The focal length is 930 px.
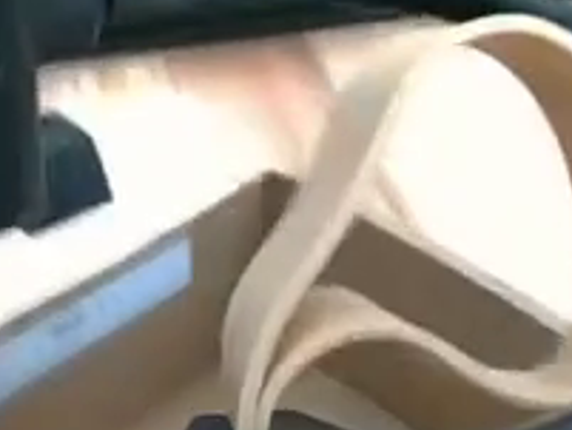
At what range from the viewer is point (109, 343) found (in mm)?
195

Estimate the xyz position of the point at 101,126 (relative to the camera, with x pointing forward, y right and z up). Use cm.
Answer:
(31.4, -6.4, 3.0)

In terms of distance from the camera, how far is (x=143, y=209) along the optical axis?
0.924ft

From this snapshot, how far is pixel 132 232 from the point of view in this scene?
0.894 feet

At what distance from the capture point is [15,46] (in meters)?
0.098

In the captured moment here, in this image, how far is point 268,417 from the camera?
0.101 meters

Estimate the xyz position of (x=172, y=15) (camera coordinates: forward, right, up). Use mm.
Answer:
(354, -45, 75)

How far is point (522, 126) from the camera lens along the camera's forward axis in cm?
32.8

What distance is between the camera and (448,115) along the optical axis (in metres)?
0.333

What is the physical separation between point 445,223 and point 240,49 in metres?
0.120

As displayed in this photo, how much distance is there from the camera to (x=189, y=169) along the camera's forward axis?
0.299 meters

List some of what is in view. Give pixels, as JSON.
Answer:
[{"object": "wide tan rubber band", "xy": [490, 146]}]
